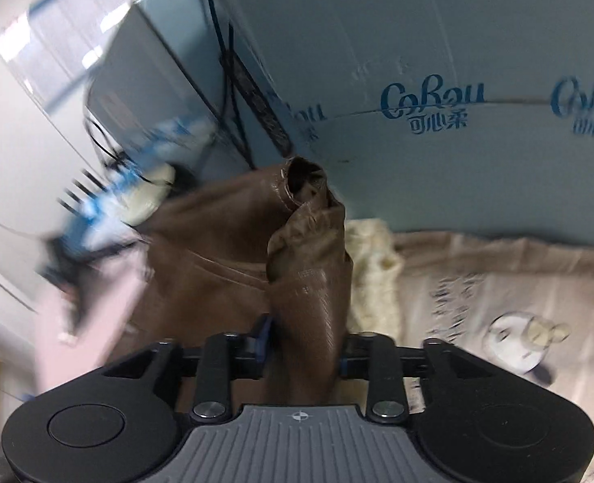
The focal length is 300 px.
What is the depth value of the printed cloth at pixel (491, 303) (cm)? 17.7cm
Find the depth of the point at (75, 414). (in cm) 4.3cm
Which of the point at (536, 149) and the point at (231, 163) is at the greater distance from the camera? the point at (231, 163)
